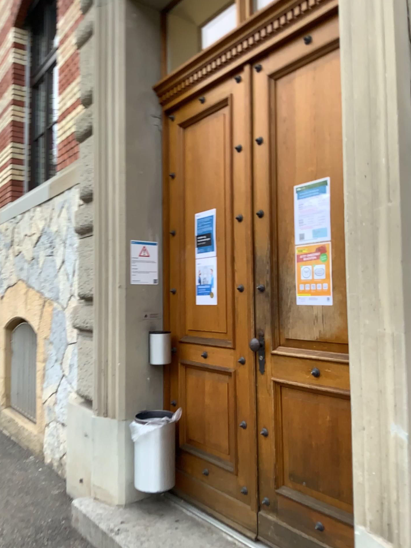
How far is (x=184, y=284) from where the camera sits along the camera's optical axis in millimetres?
3038

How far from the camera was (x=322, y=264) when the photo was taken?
2168 millimetres

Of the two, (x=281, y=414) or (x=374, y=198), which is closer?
(x=374, y=198)

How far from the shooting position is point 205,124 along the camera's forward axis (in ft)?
9.58

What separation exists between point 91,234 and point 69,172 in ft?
3.18

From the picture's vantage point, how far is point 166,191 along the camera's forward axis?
3162 millimetres

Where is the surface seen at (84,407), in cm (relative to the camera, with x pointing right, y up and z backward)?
(-90, -100, -343)

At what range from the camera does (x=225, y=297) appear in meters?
2.71

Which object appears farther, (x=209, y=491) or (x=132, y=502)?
(x=132, y=502)

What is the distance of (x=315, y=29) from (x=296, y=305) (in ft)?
4.45

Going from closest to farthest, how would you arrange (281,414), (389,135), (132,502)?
(389,135), (281,414), (132,502)

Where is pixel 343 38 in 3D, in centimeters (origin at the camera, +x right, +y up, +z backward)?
(50, 86, -165)

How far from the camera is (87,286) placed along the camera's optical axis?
11.4 feet

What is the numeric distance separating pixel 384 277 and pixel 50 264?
3.60 metres

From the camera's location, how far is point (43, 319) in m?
4.36

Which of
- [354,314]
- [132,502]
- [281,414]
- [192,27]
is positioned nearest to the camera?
[354,314]

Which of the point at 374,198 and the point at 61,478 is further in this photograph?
the point at 61,478

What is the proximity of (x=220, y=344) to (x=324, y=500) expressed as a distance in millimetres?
992

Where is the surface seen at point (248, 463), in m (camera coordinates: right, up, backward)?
(0.24, -1.04, -2.52)

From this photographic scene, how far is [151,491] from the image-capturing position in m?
2.79

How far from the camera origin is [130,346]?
3029 mm

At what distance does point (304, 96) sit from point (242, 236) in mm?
810

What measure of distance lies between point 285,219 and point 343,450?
114 cm
